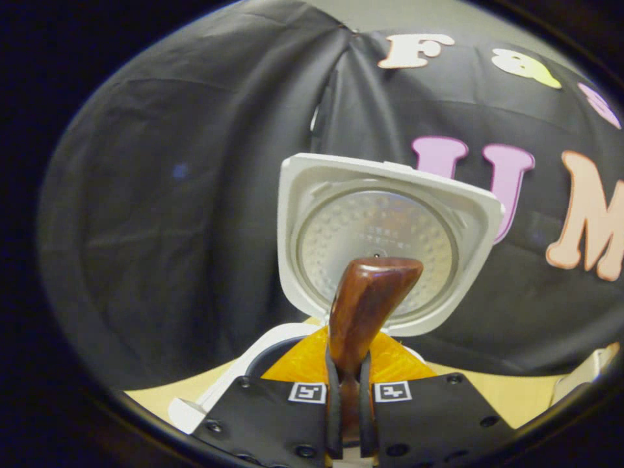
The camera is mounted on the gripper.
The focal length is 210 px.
Which is closer to where the photo was taken from, the wooden spoon near (364, 305) or the spot at (213, 111)? Reply in plain English.
Answer:
The nearer to the camera, of the wooden spoon near (364, 305) and the spot at (213, 111), is the wooden spoon near (364, 305).
Which is closer to where the photo was taken from, the spot at (398, 185) or the spot at (193, 238)? Reply in plain English.
Answer:
The nearer to the camera, of the spot at (398, 185) and the spot at (193, 238), is the spot at (398, 185).
Which is closer to where the photo was taken from, the spot at (203, 155) or the spot at (223, 281)? Reply in plain English.
Answer:
The nearer to the camera, of the spot at (203, 155) and the spot at (223, 281), is the spot at (203, 155).
Which is closer to where the photo was taken from, the spot at (210, 121) or the spot at (487, 205)? Reply in plain English.
Answer:
The nearer to the camera, of the spot at (210, 121) and the spot at (487, 205), is the spot at (487, 205).
How far is the wooden spoon near (364, 305) away from the spot at (193, 238), in mm? No need to be exact. Reply in plain English.
Answer:
Straight-line distance, the wooden spoon near (364, 305) to the spot at (193, 238): 465 mm.
How far apart are the spot at (487, 205) and the spot at (223, 281) in real space, point to point, in mm? No need to be exact. Reply in plain English.
Answer:
distance from the spot at (487, 205) to the spot at (223, 281) is roughly 583 mm
Distance of the spot at (210, 121) relative to the spot at (398, 185), in mm? No need to be exact. Reply in plain English.
Answer:
Measured point to point, the spot at (398, 185) and the spot at (210, 121) are 435 mm apart.
